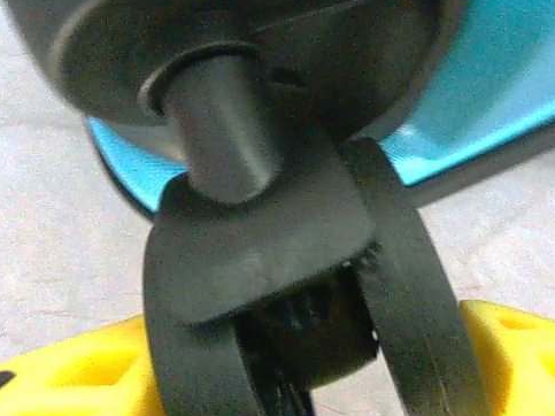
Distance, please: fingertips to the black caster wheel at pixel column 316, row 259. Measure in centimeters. Roughly 4 cm
